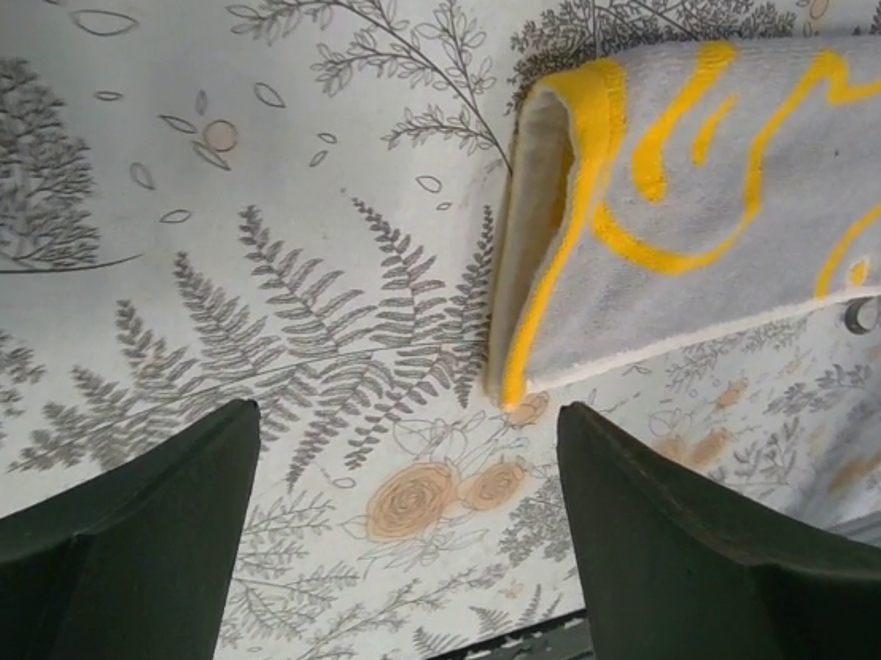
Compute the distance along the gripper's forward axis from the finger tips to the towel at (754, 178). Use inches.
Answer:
I'd say 4.5 inches.
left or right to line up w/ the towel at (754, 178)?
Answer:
Should be right.
